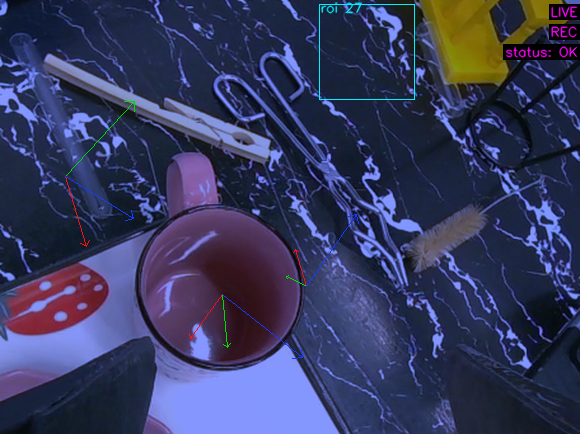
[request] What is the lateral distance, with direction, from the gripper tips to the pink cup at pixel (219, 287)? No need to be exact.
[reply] Left: 6 cm
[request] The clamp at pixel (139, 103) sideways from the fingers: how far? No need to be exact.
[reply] Left: 13 cm
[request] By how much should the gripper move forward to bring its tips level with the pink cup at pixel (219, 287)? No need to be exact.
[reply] About 15 cm
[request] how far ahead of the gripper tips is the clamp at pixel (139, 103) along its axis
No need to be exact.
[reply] About 27 cm
